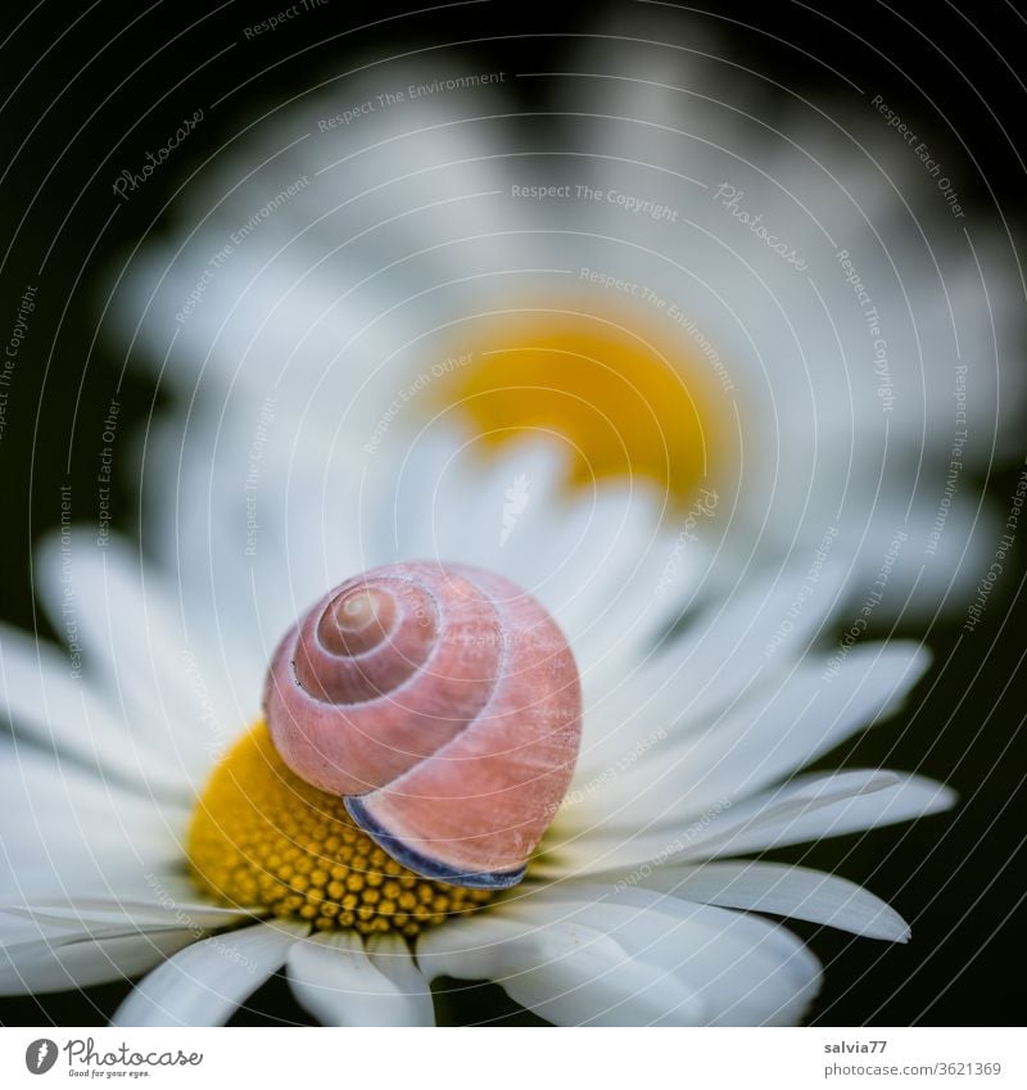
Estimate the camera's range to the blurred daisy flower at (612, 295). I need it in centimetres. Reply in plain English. The distance between the camera and the blurred daisy flower at (612, 295) comes out to 10.3 centimeters.
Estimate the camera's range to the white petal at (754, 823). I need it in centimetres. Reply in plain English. The distance between the camera and the white petal at (754, 823) comes out to 9.1 centimeters.
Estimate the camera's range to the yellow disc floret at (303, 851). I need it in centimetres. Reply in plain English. The distance between the camera and the yellow disc floret at (303, 851) comes out to 9.0 centimeters.
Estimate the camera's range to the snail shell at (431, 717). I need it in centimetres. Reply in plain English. The distance between the camera and the snail shell at (431, 717) comes out to 8.6 centimeters.
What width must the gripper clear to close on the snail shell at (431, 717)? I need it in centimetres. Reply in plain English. To fit around the snail shell at (431, 717), the fingers should spread 1.7 centimeters.
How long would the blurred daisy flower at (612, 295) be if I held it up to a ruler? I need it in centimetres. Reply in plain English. The maximum extent of the blurred daisy flower at (612, 295) is roughly 5.3 centimeters.
